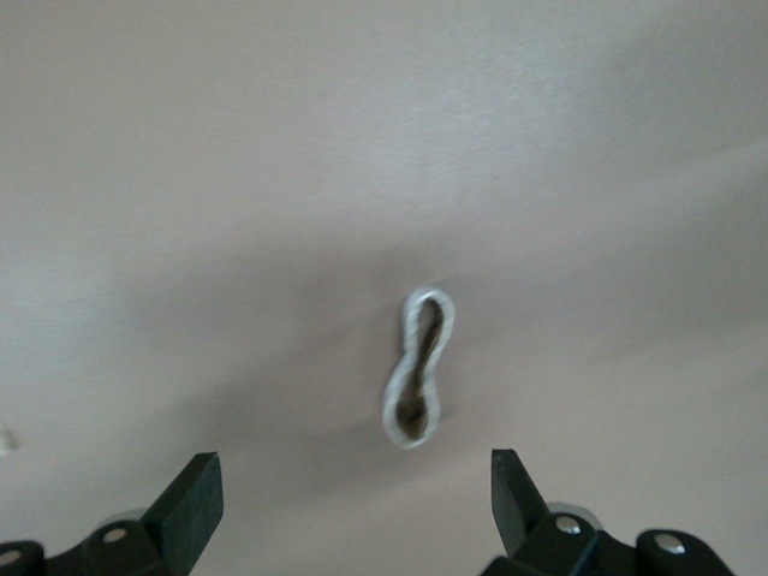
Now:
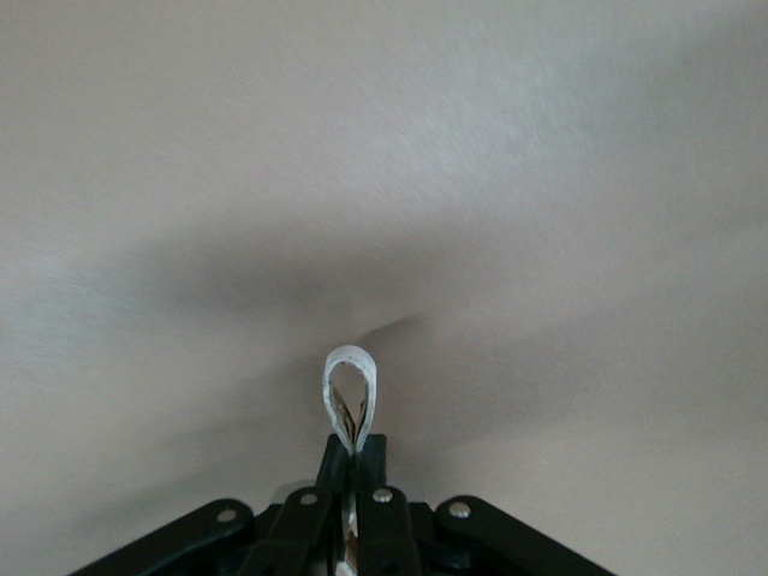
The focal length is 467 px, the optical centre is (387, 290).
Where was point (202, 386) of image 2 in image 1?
[280, 305]
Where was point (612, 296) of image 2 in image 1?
[589, 219]
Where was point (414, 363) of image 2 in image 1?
[441, 279]
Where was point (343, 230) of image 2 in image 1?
[384, 178]
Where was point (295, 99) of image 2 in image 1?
[344, 80]
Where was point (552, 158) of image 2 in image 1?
[538, 115]
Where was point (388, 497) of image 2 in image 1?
on the gripper
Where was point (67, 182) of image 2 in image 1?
[175, 151]
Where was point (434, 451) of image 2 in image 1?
[459, 348]
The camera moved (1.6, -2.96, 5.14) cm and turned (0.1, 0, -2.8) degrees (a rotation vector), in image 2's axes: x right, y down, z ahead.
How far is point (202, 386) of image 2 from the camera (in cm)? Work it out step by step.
In image 1: (280, 305)
Lens distortion: small
Corrected for the turn = (280, 305) rotated by (-0.1, 0, 2.8) degrees = (279, 301)
Parallax in y = 301 - 386 = -85 px
Pixels from centre = 301 - 290 = 11 px
Depth = (focal length · move down - pixels from centre · move ahead) / parallax = (467 · (-2.96) - 11 · 5.14) / (-85) = (-1382.32 - 56.54) / (-85) = -1438.86 / (-85) = 16.9 cm
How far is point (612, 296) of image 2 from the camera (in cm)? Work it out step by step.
In image 1: (589, 219)
Lens distortion: small
Corrected for the turn = (589, 219) rotated by (-0.1, 0, 2.8) degrees = (592, 230)
Parallax in y = 230 - 296 = -66 px
Pixels from centre = 230 - 290 = -60 px
Depth = (focal length · move down - pixels from centre · move ahead) / parallax = (467 · (-2.96) - (-60) · 5.14) / (-66) = (-1382.32 - (-308.4)) / (-66) = -1073.92 / (-66) = 16.3 cm
